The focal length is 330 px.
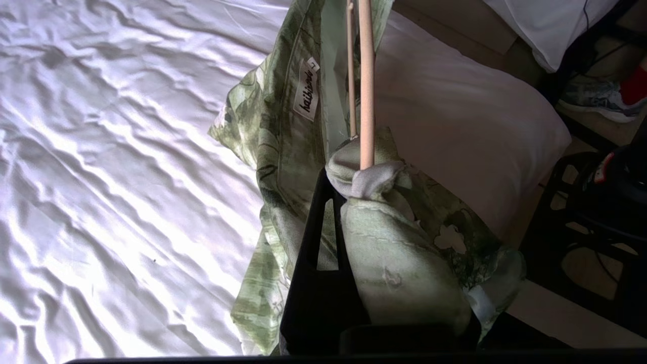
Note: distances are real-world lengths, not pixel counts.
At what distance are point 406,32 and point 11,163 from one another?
2.162 ft

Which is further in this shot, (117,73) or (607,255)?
(117,73)

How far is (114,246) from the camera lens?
43.5cm

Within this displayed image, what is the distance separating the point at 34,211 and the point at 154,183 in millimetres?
163

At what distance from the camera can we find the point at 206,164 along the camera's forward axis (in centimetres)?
47.9

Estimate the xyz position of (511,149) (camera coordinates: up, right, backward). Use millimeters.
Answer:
(60, 305, -523)

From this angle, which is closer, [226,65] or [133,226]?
[133,226]

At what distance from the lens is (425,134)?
0.517 meters

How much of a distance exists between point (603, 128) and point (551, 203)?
1.022 m

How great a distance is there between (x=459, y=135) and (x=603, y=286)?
0.276 meters

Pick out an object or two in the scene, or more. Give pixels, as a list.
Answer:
- shirt (283, 131)
- hanger (366, 86)

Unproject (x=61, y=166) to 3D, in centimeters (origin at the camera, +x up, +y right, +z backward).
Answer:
(3.0, -38.6, -47.6)

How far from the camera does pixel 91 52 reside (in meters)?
0.553

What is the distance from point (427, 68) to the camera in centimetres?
55.8

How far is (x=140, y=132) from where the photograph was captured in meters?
0.500

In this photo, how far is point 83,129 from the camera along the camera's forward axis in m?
0.500

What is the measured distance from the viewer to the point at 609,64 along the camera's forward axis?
4.123 ft

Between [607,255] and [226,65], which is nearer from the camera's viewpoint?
[607,255]
